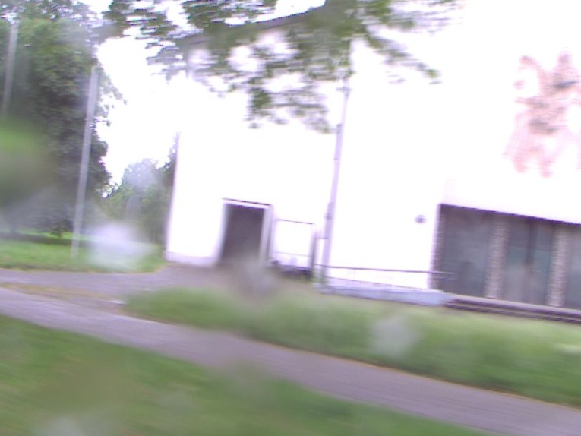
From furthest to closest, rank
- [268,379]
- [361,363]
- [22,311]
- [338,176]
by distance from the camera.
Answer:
[338,176] → [22,311] → [361,363] → [268,379]

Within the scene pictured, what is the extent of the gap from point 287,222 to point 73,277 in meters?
11.9

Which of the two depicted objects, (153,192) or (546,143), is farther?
(153,192)

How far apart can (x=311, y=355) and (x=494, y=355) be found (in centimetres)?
256

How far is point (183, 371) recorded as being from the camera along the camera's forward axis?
25.1 feet

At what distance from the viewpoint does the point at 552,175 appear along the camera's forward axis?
2770 centimetres

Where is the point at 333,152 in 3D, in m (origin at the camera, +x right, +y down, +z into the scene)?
(1.77, -2.50, 30.32)

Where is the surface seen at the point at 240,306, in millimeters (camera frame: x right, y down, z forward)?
(-895, 1554, 13670)

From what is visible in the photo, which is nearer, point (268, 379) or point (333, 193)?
point (268, 379)

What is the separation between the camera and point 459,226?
27918mm

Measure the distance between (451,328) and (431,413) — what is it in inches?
193

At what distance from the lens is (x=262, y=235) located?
34348 mm

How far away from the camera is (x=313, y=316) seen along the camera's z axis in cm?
1196

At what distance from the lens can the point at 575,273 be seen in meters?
28.1

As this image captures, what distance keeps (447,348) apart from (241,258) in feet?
79.2

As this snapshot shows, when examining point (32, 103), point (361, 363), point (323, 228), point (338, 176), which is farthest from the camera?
point (32, 103)

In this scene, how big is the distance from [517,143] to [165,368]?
22547mm

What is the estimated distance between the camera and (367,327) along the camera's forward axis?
11.6 meters

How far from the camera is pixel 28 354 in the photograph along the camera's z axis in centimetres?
778

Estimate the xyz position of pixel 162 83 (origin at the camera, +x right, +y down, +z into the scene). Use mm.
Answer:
(-2646, -2671, 16187)

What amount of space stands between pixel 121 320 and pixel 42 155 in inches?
886

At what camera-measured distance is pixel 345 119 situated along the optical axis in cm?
2704

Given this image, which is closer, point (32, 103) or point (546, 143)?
point (546, 143)
